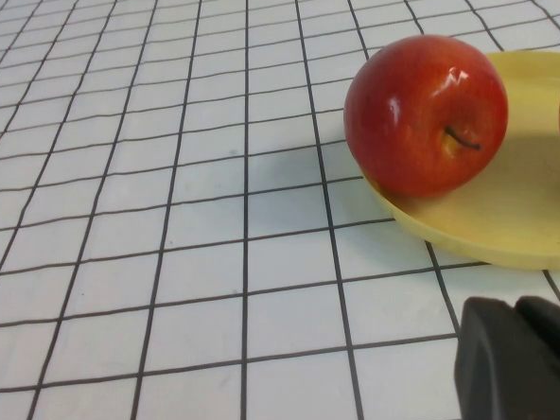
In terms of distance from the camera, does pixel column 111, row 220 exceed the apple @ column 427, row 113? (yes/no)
Yes.
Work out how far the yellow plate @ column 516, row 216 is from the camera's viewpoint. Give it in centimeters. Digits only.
29.8
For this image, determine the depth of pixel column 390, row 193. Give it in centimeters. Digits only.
32.2
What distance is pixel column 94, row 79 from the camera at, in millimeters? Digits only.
502
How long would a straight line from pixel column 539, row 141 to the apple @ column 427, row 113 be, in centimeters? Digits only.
11.3
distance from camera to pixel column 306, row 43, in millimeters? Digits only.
493
